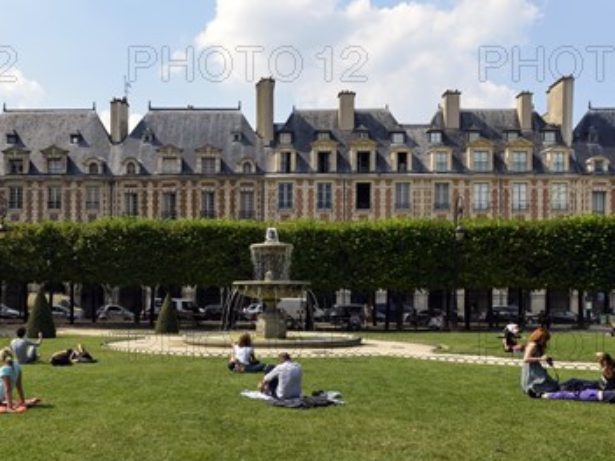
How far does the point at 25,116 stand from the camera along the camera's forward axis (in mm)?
50613

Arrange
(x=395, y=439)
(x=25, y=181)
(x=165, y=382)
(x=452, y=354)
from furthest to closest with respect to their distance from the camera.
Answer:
(x=25, y=181) > (x=452, y=354) > (x=165, y=382) > (x=395, y=439)

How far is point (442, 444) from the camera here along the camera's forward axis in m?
8.23

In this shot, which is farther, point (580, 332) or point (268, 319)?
point (580, 332)

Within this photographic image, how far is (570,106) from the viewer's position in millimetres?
48990

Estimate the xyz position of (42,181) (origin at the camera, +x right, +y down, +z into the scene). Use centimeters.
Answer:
(-1714, -317, 4753)

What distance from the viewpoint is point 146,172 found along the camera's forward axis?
156 ft

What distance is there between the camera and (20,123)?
5034cm

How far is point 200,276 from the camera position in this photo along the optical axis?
34679 mm

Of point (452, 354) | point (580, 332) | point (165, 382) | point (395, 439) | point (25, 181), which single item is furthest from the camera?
point (25, 181)

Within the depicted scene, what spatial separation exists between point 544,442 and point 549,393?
130 inches

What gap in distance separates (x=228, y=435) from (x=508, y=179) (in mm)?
41210

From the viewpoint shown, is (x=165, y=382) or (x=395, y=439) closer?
(x=395, y=439)

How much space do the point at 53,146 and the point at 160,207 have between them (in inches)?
320

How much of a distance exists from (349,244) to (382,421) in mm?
24821

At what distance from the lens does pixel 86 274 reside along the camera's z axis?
3518cm

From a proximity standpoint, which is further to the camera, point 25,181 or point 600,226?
point 25,181

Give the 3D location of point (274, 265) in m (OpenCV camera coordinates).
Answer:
(-1.03, 1.08, 22.62)

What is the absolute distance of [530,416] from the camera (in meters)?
9.94

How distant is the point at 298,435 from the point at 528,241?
27.7m

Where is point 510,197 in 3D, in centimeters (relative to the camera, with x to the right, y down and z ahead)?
(1291, -210, 4691)

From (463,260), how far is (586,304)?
18.1m

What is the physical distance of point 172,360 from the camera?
55.6 ft
